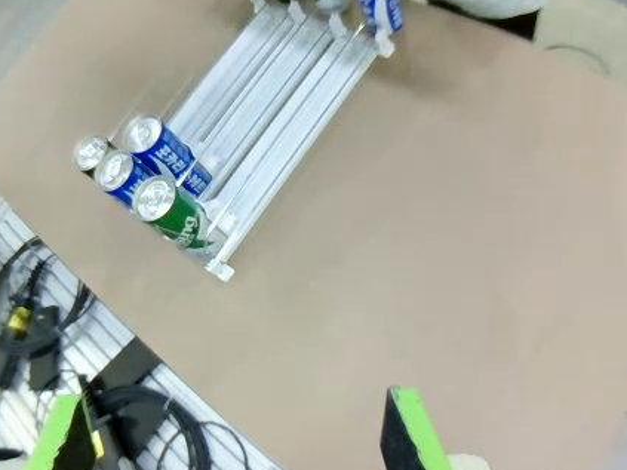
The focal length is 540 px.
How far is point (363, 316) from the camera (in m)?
0.571
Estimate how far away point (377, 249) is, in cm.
59.3
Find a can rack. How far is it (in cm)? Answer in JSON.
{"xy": [269, 97], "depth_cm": 72.0}
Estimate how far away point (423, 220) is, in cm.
58.3
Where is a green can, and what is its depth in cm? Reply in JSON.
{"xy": [163, 205], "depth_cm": 54.6}
